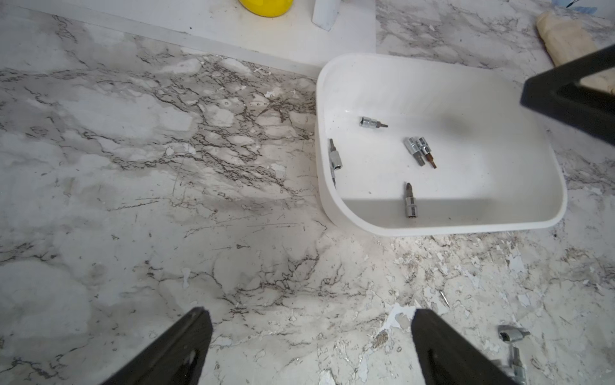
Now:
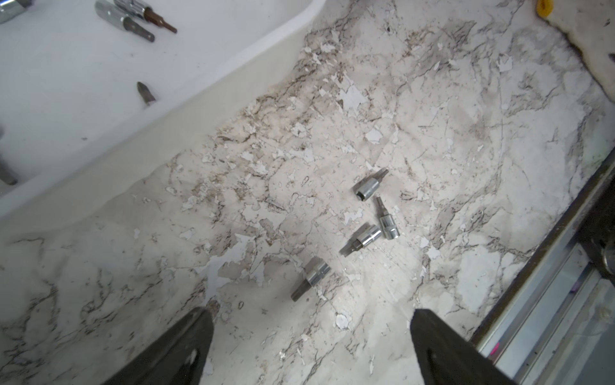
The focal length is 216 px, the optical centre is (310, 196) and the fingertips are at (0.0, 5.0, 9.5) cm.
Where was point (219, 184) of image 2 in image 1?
[418, 262]
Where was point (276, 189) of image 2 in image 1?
[449, 289]
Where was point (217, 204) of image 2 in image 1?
[412, 272]
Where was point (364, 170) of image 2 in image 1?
[509, 319]
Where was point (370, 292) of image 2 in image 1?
out of view
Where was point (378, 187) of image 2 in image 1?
[520, 340]
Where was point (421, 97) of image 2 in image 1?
[567, 296]
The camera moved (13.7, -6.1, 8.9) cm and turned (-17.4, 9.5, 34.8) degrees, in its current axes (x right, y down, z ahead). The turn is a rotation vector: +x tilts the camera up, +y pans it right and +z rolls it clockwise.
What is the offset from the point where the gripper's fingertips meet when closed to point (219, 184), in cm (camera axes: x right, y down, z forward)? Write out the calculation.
Same point in image 1: (418, 262)
Lens distortion: small
Without the rotation = (418, 262) rotated by (17.4, -9.5, -34.8) degrees = (376, 139)
Shift in x = 376 - 219 = 157 px
Pixels from centre = 376 - 310 = 66 px
Depth = (focal length · move right - pixels from centre · move ahead) / shift = (216 · 13.7 - 66 · 8.9) / 157 = (2959.2 - 587.4) / 157 = 2371.8 / 157 = 15.1 cm
Right of the camera ≈ -6.3 cm
Down from the camera ≈ -0.7 cm
Offset = (right, down, depth) - fingertips = (-6.3, -0.7, 15.1) - (0.0, 5.0, 9.5) = (-6.3, -5.7, 5.6) cm
Would closing now pinch that exact spot? no
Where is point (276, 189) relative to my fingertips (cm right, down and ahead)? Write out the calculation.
Same point in image 1: (449, 289)
Lens distortion: small
Without the rotation = (449, 289) rotated by (17.4, -9.5, -34.8) degrees = (408, 144)
Shift in x = 408 - 276 = 132 px
Pixels from centre = 408 - 310 = 98 px
Depth = (focal length · move right - pixels from centre · move ahead) / shift = (216 · 13.7 - 98 · 8.9) / 132 = (2959.2 - 872.2) / 132 = 2087 / 132 = 15.8 cm
Right of the camera = (x - centre x) · depth / focal length = (276 - 310) · 15.8 / 216 = -2.5 cm
Down from the camera = (y - centre y) · depth / focal length = (189 - 196) · 15.8 / 216 = -0.5 cm
Offset = (right, down, depth) - fingertips = (-2.5, -0.5, 15.8) - (0.0, 5.0, 9.5) = (-2.5, -5.5, 6.3) cm
Would closing now pinch that exact spot? no
